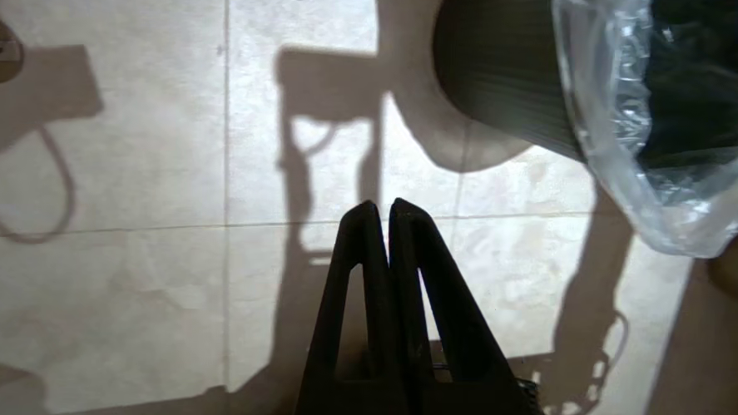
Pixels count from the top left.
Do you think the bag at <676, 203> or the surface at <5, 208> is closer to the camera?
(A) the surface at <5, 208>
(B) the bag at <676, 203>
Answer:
B
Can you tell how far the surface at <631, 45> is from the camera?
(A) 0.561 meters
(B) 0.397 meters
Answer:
B
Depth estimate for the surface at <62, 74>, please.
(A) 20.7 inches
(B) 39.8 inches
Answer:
A
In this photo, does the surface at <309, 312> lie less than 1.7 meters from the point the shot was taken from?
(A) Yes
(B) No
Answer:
A
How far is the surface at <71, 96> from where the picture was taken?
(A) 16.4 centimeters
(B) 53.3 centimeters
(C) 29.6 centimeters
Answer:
B
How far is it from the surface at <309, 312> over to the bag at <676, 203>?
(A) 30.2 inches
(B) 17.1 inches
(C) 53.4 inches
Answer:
B
